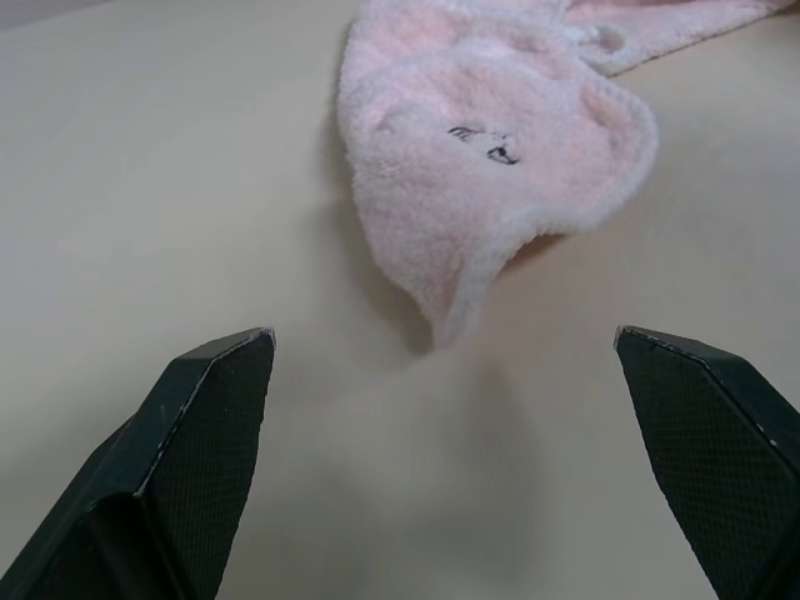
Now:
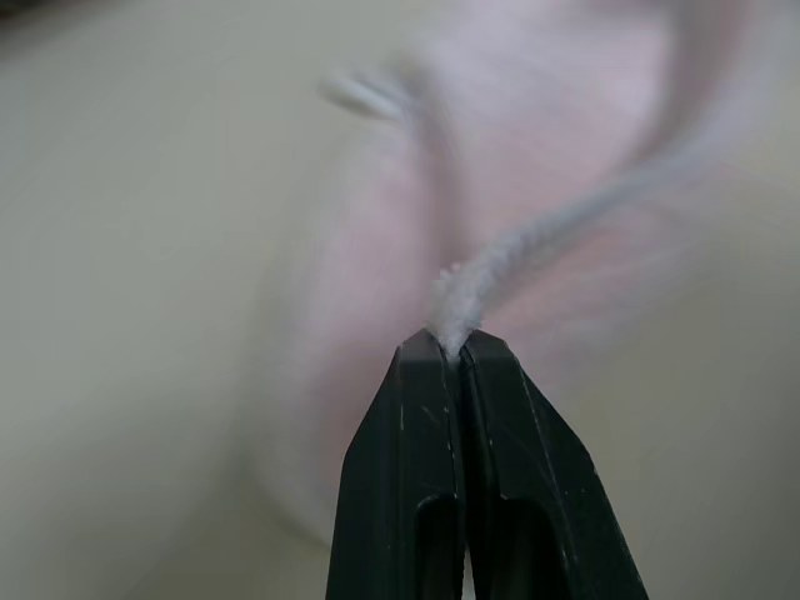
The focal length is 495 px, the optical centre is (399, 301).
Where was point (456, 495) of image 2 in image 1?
on the gripper
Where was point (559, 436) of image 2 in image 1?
on the gripper
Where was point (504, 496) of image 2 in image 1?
on the gripper
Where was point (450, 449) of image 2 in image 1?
on the gripper
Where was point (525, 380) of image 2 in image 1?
on the gripper
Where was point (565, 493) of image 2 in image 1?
on the gripper
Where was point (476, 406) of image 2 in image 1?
on the gripper
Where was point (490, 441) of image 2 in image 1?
on the gripper
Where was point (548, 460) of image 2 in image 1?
on the gripper
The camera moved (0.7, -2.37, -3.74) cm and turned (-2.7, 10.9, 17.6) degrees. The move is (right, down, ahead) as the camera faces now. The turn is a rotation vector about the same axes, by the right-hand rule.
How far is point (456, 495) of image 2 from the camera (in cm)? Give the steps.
In image 1: it moves with the camera, so can't triangulate
Depth by eye ≈ 5.8 cm
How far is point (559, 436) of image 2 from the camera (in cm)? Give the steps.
In image 1: it moves with the camera, so can't triangulate
Depth by eye ≈ 6.6 cm
